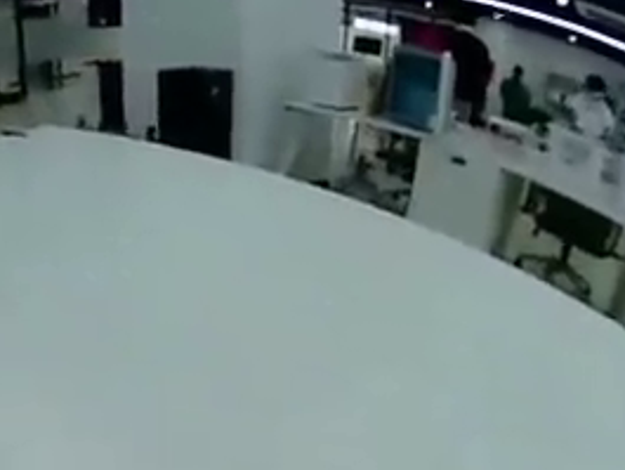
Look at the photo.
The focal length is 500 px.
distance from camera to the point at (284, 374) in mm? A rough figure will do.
482
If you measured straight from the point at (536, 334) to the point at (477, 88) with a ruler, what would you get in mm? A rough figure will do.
3669
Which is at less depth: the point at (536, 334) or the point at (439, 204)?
point at (536, 334)
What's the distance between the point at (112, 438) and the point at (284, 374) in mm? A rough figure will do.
186
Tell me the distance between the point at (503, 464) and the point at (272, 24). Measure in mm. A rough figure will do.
2728
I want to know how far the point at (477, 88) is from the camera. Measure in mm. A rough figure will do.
3893
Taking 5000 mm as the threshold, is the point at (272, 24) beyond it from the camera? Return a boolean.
False
